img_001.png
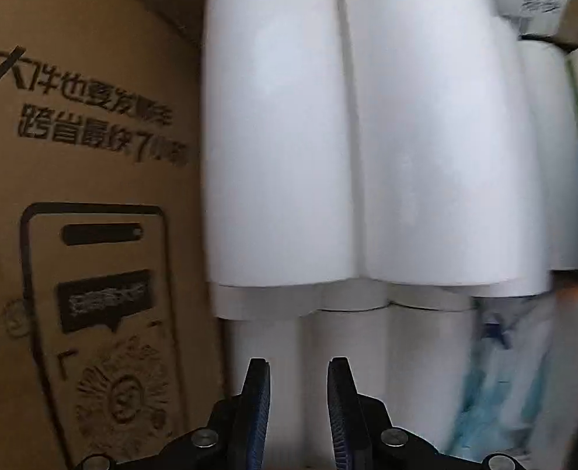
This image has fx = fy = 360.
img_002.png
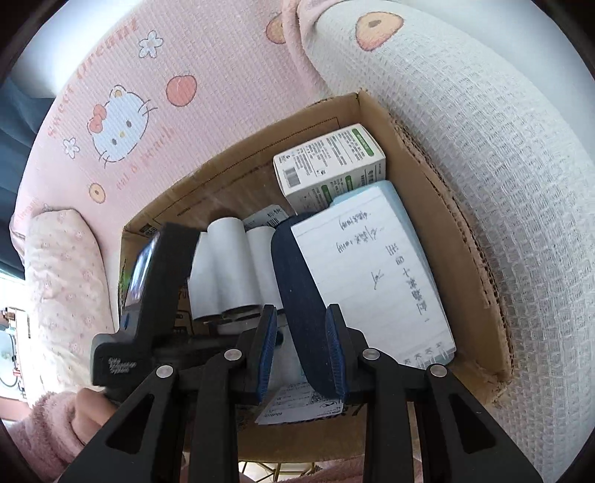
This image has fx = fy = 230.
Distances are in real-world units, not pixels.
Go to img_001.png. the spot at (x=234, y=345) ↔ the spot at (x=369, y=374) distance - 2.4 inches
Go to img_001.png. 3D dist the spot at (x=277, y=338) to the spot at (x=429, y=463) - 3.6 inches
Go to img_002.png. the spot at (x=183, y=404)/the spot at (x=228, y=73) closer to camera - the spot at (x=183, y=404)
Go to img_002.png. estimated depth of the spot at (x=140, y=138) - 12.8 inches
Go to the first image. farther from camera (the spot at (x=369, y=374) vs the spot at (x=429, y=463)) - the spot at (x=369, y=374)
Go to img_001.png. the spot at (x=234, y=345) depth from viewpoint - 6.0 inches
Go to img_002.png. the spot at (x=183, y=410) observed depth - 2.4 inches
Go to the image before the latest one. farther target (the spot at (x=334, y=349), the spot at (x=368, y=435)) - the spot at (x=334, y=349)
